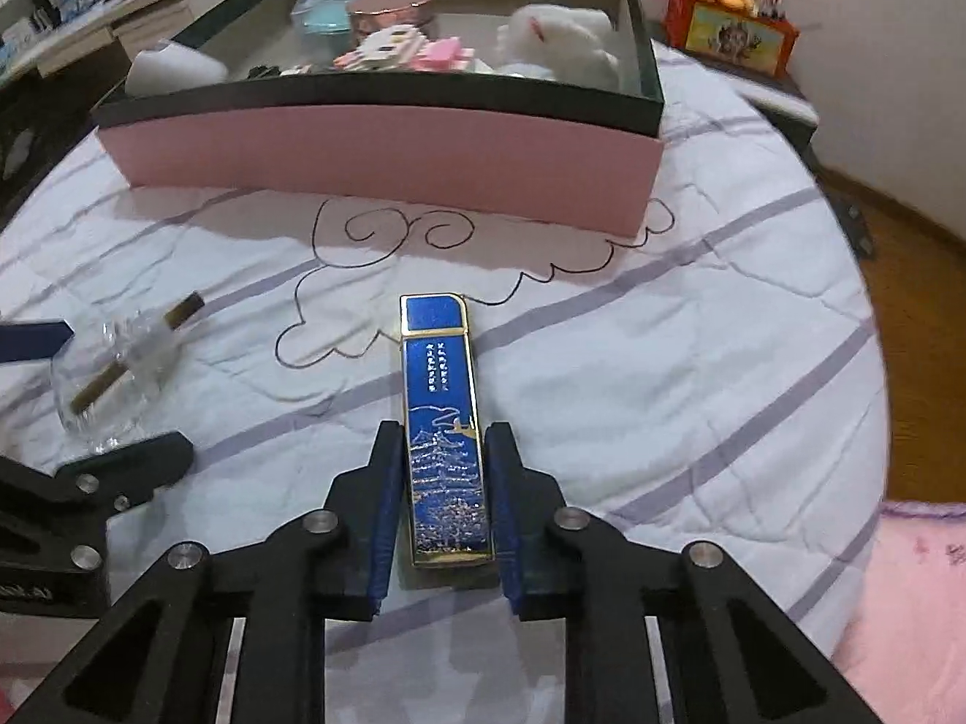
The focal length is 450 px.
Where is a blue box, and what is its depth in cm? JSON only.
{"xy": [448, 494], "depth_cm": 10.1}
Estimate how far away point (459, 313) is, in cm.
13.7
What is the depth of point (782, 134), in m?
0.772
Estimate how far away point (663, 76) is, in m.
0.218
